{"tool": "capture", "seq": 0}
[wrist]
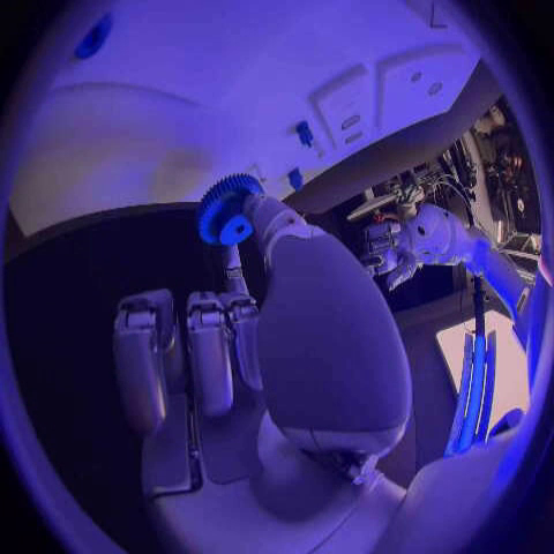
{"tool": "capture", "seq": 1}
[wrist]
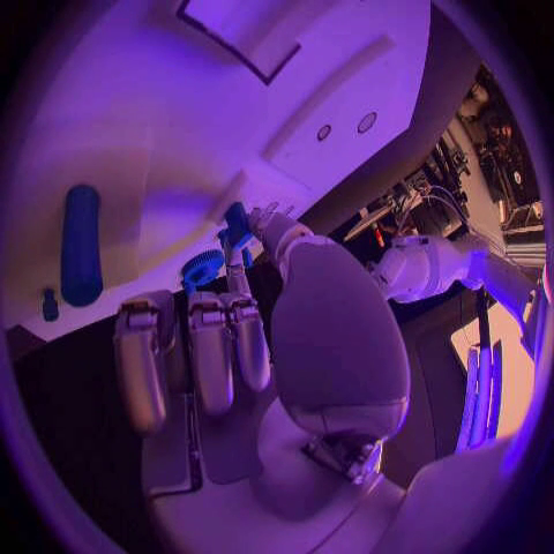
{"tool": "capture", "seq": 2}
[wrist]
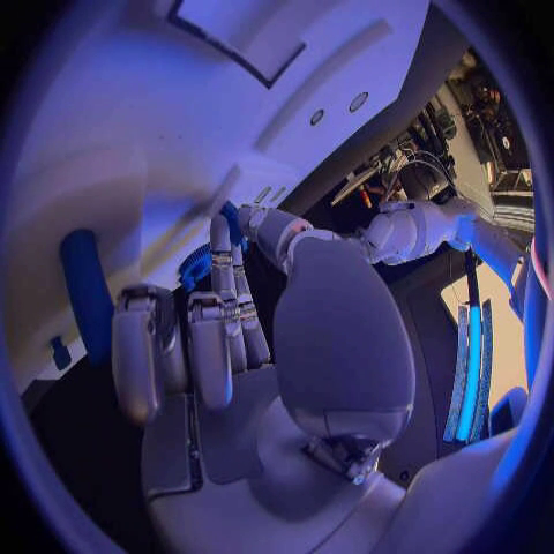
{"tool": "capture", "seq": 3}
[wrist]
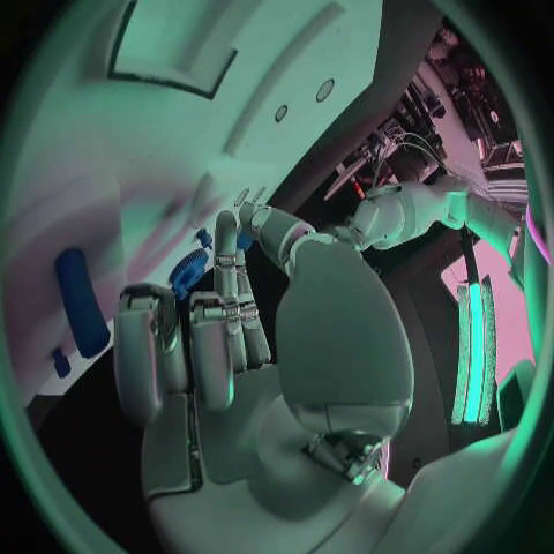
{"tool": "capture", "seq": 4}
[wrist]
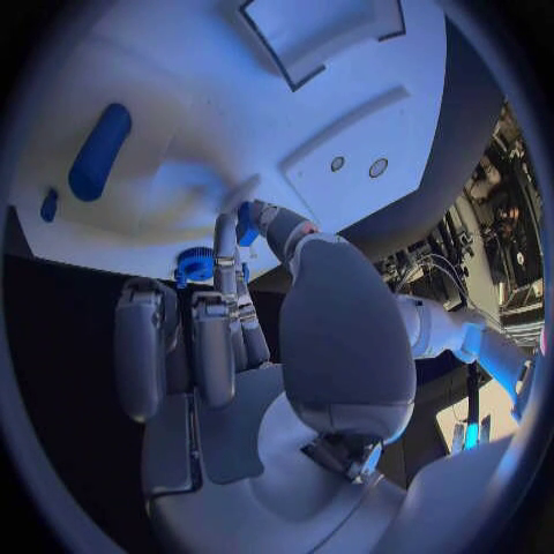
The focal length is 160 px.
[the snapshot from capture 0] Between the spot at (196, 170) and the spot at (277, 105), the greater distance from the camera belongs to the spot at (196, 170).
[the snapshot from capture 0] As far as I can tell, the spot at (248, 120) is 4 inches from the camera.
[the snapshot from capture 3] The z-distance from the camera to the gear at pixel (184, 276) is 7 inches.
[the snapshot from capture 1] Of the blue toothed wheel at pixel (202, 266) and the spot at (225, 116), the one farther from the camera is the blue toothed wheel at pixel (202, 266).
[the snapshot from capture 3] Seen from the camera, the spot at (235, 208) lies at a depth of 7 inches.
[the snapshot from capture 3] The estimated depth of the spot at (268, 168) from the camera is 6 inches.
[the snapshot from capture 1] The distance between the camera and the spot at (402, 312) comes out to 80 inches.
